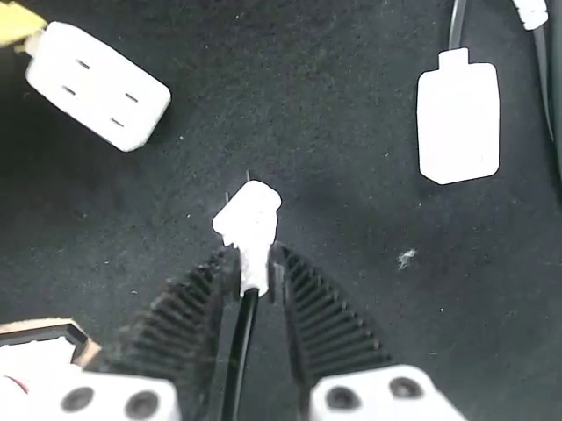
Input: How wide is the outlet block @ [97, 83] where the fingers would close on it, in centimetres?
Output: 3.2
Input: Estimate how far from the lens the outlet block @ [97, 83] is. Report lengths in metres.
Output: 0.158
